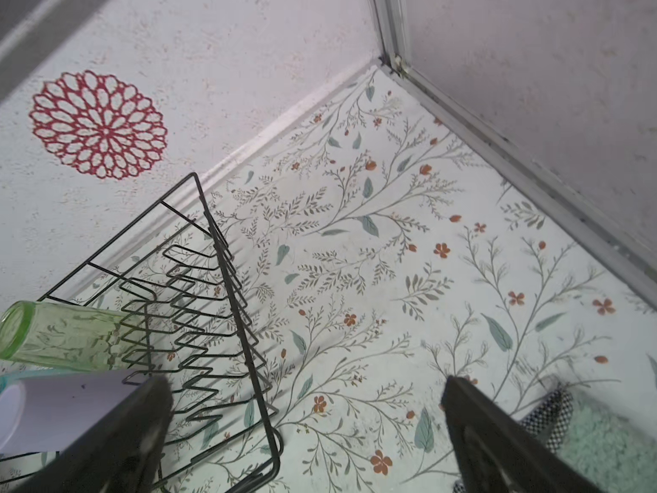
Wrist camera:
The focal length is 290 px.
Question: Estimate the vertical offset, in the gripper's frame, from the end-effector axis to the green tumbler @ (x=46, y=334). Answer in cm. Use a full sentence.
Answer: The up/down move of the end effector in its own frame that lines it up with the green tumbler @ (x=46, y=334) is 16.2 cm down.

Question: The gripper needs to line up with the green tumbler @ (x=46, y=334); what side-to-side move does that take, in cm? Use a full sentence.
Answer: I need to move sideways to line up with the green tumbler @ (x=46, y=334), and the move is 30.1 cm left.

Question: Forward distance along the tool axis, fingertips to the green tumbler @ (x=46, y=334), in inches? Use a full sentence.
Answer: The green tumbler @ (x=46, y=334) lies ahead of the gripper tips, along the gripper axis, by 7.3 in.

